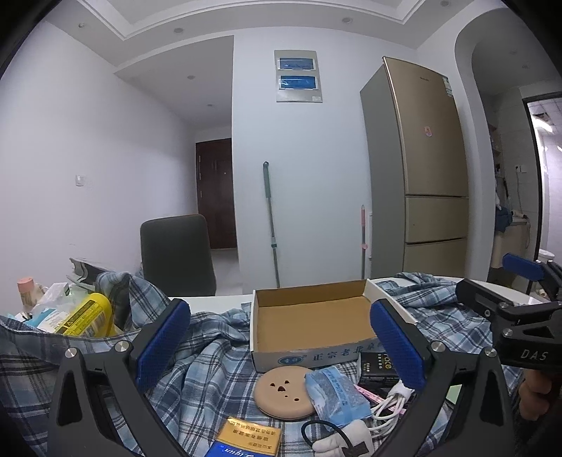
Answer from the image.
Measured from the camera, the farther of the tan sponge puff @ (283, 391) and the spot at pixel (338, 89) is the spot at pixel (338, 89).
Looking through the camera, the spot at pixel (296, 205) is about 142 cm away.
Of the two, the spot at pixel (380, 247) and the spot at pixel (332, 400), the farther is the spot at pixel (380, 247).
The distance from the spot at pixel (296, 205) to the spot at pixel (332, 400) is 132 cm.
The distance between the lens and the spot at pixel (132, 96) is 157 cm.
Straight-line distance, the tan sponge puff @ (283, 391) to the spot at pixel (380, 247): 131 cm.
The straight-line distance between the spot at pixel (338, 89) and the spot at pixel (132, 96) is 212 cm.
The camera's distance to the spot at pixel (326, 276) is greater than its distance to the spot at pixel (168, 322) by 143 cm.
